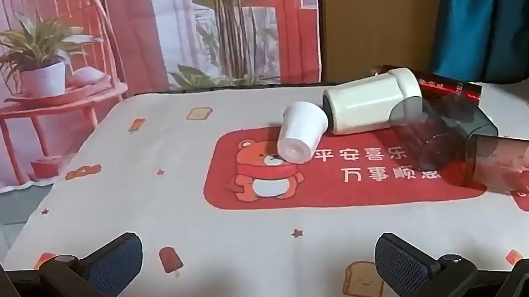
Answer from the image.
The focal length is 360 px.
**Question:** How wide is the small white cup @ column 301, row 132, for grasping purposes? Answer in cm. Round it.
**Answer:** 6cm

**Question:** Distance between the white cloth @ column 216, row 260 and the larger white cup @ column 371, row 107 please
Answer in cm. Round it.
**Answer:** 29cm

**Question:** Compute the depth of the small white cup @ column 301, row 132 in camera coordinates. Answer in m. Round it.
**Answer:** 0.45m

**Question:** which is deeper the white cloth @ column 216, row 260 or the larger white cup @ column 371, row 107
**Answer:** the larger white cup

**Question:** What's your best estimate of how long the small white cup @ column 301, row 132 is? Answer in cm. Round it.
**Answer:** 8cm

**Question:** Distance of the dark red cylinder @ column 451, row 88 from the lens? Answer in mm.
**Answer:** 511mm

